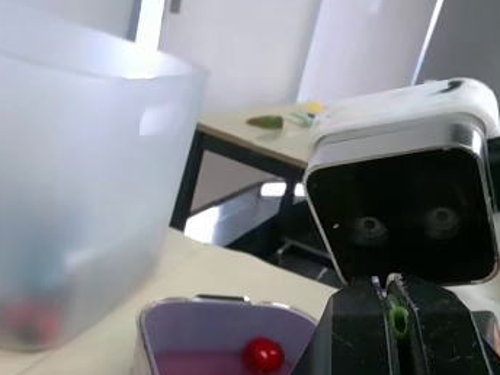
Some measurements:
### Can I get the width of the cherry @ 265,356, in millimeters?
Roughly 32 millimeters.

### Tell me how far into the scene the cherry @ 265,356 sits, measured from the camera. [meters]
Roughly 0.451 meters.

